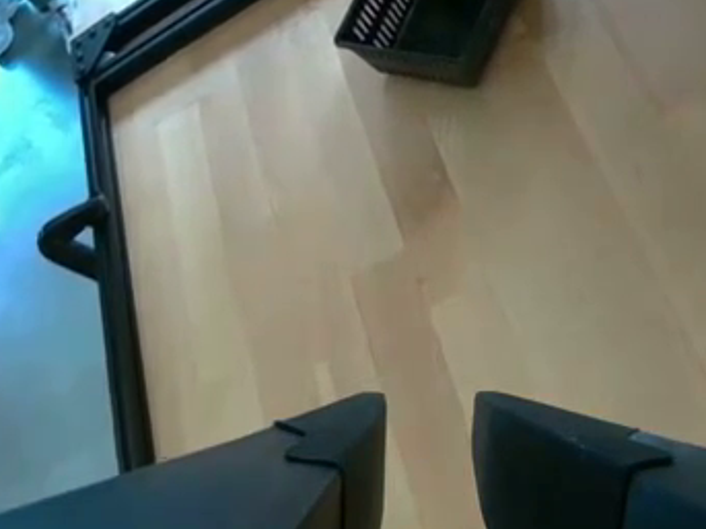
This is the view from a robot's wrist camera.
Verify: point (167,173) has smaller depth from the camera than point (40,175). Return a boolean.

True

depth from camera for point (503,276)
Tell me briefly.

The z-distance from the camera to point (503,276) is 453 mm.

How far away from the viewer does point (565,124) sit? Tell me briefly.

From the lens, point (565,124) is about 476 mm away.

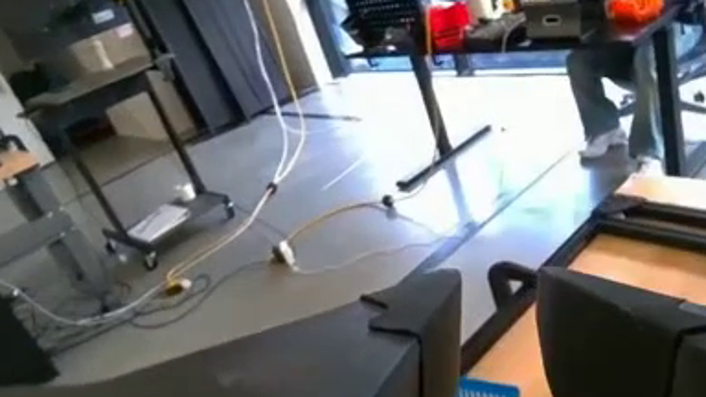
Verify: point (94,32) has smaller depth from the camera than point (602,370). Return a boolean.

False

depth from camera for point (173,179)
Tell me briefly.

The z-distance from the camera to point (173,179) is 4586 mm.

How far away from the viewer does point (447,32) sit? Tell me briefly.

From the lens, point (447,32) is about 3052 mm away.

